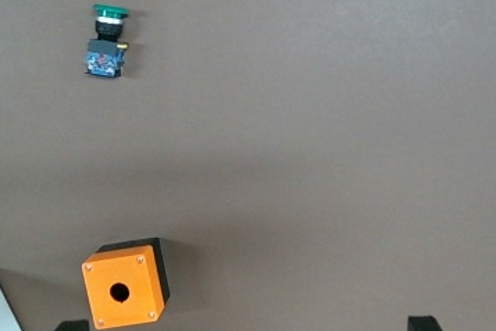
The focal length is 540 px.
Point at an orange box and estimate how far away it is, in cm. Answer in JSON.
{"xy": [125, 281], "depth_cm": 58.6}
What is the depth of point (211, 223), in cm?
64.2
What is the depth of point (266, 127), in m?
0.63
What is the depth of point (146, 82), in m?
0.62
